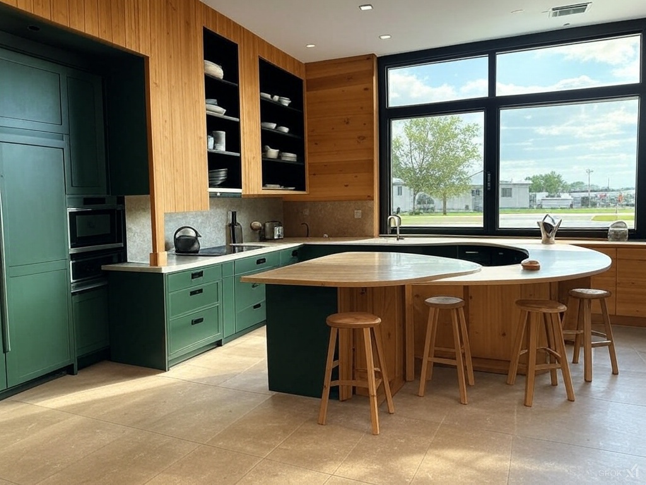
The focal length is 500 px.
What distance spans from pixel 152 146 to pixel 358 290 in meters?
1.93

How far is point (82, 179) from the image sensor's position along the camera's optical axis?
3.77 metres

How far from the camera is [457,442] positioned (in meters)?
2.58

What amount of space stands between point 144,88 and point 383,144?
10.4 feet

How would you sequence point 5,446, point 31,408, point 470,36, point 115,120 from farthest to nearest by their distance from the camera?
point 470,36, point 115,120, point 31,408, point 5,446

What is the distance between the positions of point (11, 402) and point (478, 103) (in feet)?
17.1

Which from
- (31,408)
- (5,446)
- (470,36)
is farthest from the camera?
(470,36)

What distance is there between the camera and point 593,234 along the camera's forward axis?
529 centimetres

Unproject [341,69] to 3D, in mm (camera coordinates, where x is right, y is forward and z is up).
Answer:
(225, 5988, 2085)

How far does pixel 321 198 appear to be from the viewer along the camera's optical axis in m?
6.21

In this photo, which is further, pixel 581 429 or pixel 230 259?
pixel 230 259

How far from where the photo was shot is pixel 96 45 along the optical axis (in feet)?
11.3

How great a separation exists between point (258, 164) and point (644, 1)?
3913mm

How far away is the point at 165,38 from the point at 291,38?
167 centimetres

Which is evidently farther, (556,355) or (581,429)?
(556,355)

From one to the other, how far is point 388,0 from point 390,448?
11.8 ft

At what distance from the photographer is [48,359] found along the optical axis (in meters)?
3.51

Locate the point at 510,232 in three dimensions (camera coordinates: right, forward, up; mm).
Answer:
(2121, 5602, 111)

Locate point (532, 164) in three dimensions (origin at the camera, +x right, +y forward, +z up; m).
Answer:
(2.33, 5.51, 0.87)

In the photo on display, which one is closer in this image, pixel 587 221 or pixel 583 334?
pixel 583 334

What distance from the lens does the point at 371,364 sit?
2.66 m

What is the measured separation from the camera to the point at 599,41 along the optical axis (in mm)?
5156

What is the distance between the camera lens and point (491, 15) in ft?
15.4
